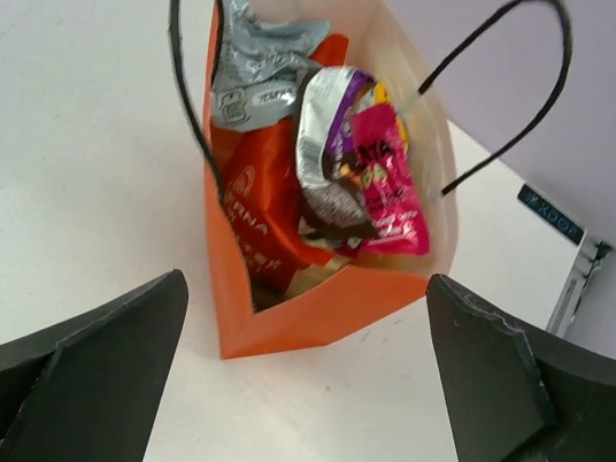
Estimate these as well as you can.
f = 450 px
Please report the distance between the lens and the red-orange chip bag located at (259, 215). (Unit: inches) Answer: 11.2in.
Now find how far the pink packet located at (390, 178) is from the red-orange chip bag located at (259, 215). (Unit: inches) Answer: 3.4in.
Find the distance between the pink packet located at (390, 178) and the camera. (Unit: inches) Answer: 11.0in.
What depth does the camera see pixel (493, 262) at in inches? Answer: 22.6in.
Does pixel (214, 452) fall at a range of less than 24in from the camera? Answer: Yes.
